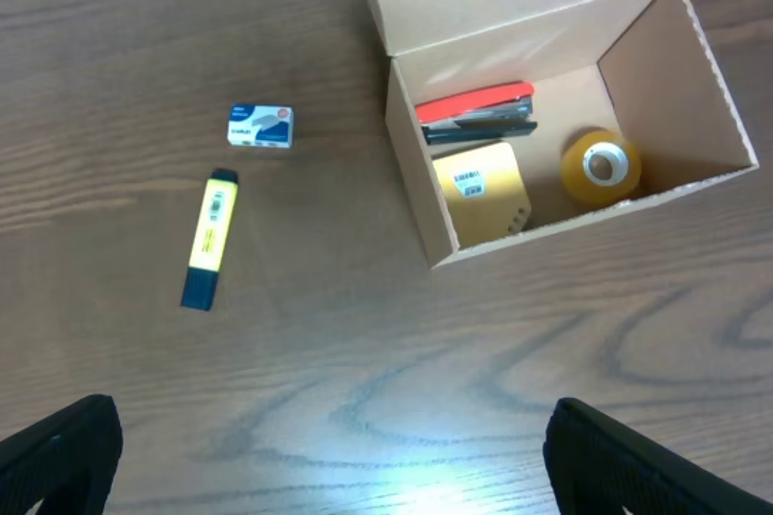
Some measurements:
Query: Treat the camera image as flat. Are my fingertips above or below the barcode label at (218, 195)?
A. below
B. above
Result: A
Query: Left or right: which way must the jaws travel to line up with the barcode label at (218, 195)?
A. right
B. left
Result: B
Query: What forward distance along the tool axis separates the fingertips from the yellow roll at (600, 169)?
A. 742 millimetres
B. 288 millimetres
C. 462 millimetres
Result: B
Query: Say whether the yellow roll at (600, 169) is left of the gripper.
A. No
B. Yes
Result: A
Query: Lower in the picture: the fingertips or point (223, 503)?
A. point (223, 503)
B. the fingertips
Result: A
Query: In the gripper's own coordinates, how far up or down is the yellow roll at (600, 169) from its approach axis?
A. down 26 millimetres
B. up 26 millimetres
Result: A
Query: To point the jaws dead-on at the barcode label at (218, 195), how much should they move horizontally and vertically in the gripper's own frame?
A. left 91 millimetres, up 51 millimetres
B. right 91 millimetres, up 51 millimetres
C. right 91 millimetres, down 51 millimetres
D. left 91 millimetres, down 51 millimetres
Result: D
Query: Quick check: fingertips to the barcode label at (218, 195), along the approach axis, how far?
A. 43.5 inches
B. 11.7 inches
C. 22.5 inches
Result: B
